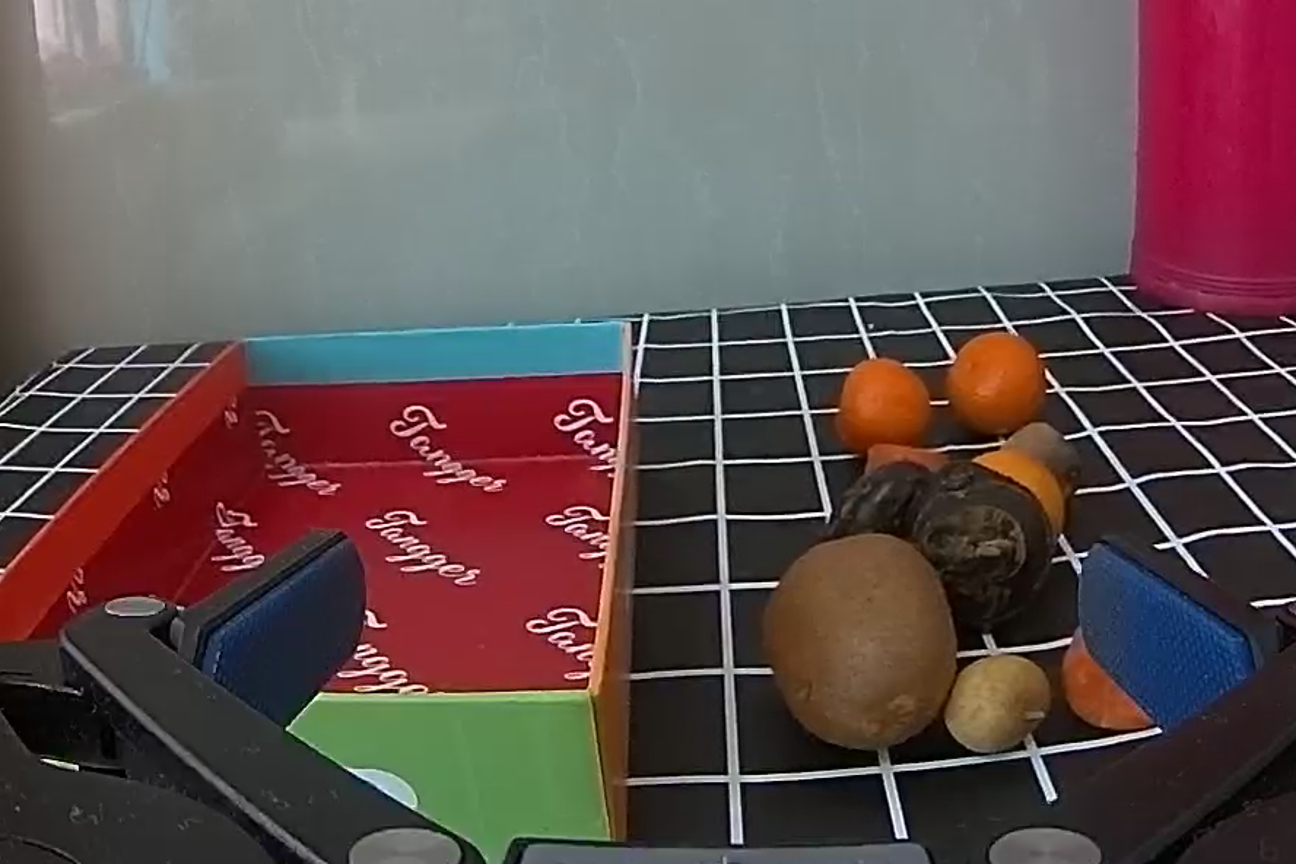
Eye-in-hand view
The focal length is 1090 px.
Query: Would the small tan round fruit at [999, 698] be on the left or right hand side of a person looking over the camera's shoulder?
Result: right
Query: When packing a bag, which of the kiwi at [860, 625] or the small tan round fruit at [999, 698] is the less bulky item to fit in?
Result: the small tan round fruit
Query: Is the arm less likely to bump nearby things while moving the small tan round fruit at [999, 698] than while moving the kiwi?
Result: yes
